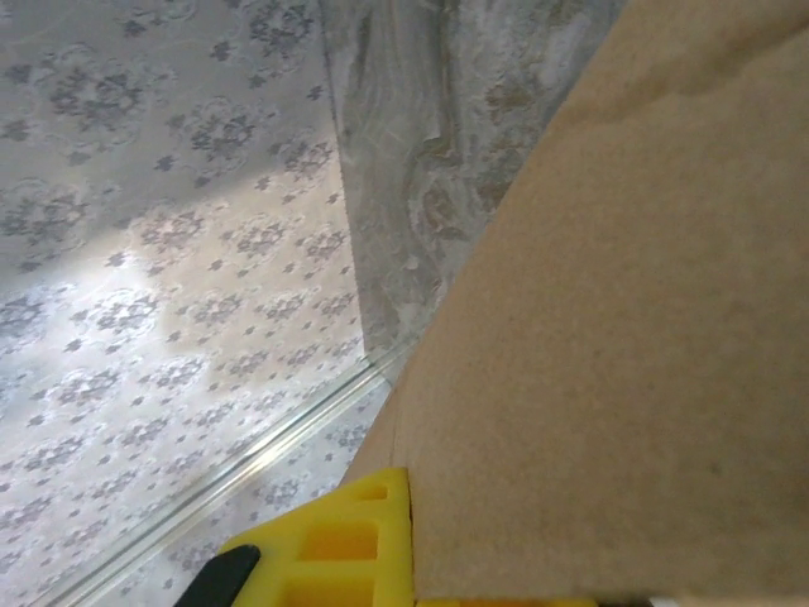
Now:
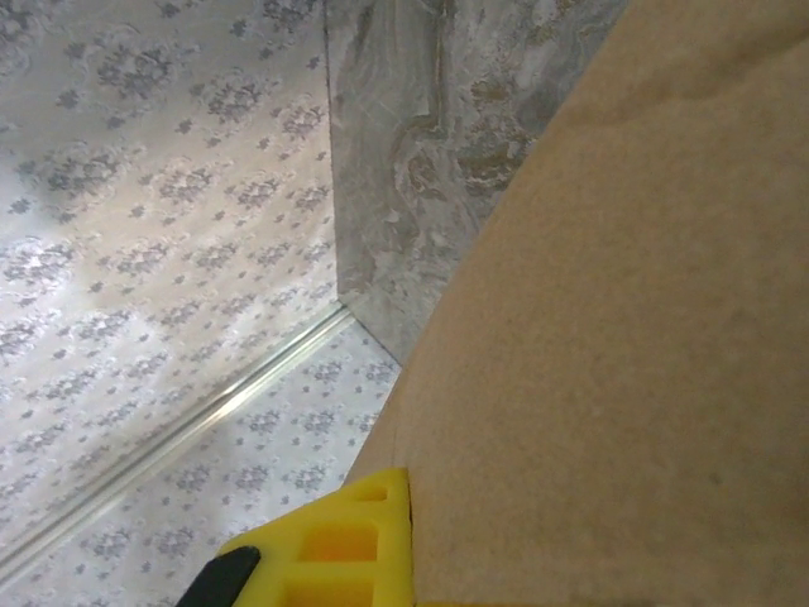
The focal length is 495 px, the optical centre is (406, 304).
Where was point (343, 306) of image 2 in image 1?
[370, 365]
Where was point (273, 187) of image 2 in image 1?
[279, 233]
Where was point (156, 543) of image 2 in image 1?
out of view
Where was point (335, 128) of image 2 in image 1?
[346, 166]
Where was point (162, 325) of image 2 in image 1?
[159, 387]
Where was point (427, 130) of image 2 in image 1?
[440, 157]
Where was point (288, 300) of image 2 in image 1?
[308, 358]
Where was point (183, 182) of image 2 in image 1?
[169, 227]
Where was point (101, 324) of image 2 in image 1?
[85, 386]
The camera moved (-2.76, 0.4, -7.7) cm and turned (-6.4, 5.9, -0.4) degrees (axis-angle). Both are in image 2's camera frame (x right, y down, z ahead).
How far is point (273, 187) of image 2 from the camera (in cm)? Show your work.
Match in image 1: (279, 233)
Lens distortion: small
With the camera's turn undone = (279, 233) rotated by (6.4, -5.9, 0.4) degrees = (220, 171)
Disparity in x = 220 - 273 = -53 px
Pixels from centre = 220 - 406 = -186 px
Depth = (focal length * move right - pixels from centre * move ahead) / disparity = (495 * (-2.76) - (-186) * (-7.7)) / (-53) = (-1366.2 - 1432.2) / (-53) = -2798.4 / (-53) = 52.8 cm
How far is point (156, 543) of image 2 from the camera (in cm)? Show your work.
Match in image 1: out of view, so can't triangulate
Depth by eye ≈ 69.2 cm
